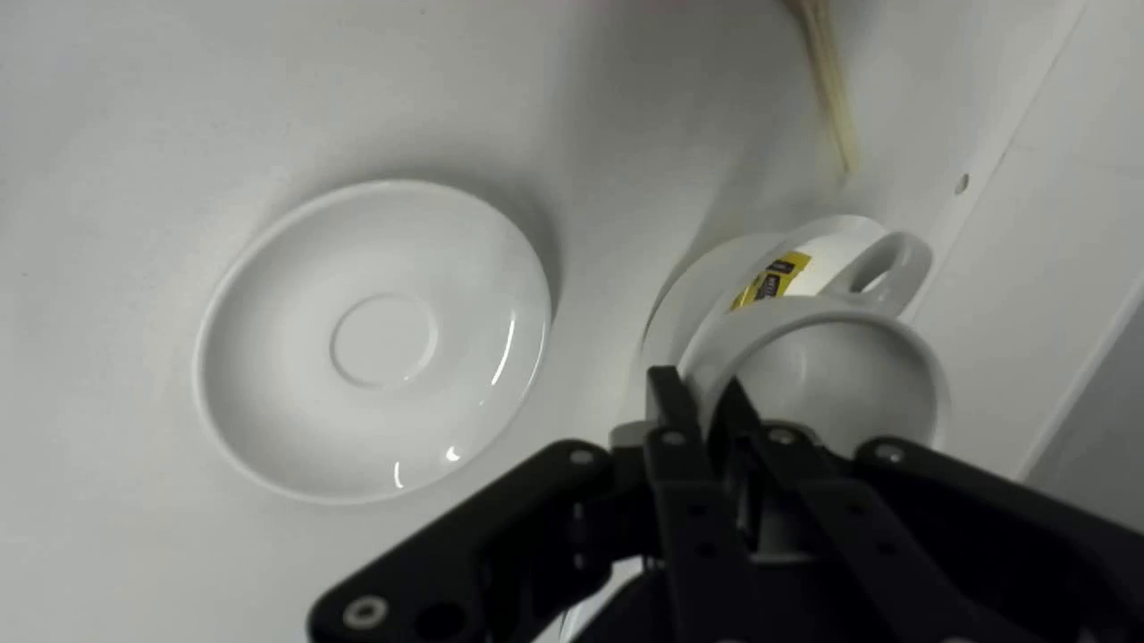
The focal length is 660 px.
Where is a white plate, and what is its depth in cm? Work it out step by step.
Pixel: (371, 346)
Edges: (232, 459), (512, 224)
Size in the image = sqrt((512 - 232)**2 + (459 - 224)**2) = 366 px
Actual size ~ 12.0 cm
Distance = focal length * actual size / size in the image = 660 * 12.0 / 366 = 21.6 cm
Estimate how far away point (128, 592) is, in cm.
22.6
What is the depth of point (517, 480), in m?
0.112
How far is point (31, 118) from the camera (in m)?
0.156
